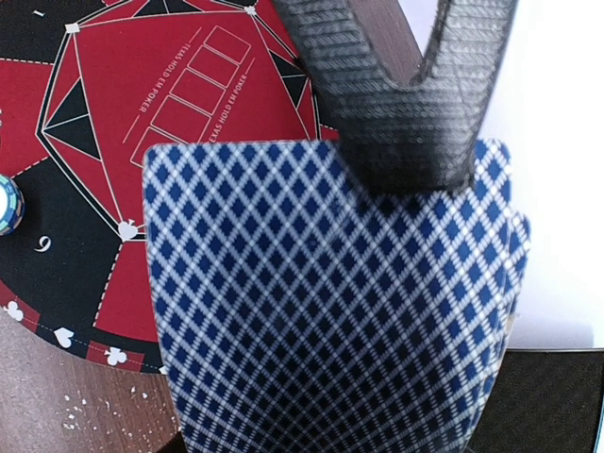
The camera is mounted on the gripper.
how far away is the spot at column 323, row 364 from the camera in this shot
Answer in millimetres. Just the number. 52
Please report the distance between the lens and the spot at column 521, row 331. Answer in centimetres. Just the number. 45.5
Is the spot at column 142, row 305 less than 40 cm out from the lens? Yes
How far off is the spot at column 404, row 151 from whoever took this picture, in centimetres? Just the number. 4.3
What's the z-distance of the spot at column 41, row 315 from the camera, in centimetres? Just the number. 16.4
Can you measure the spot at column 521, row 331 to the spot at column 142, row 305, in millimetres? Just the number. 571
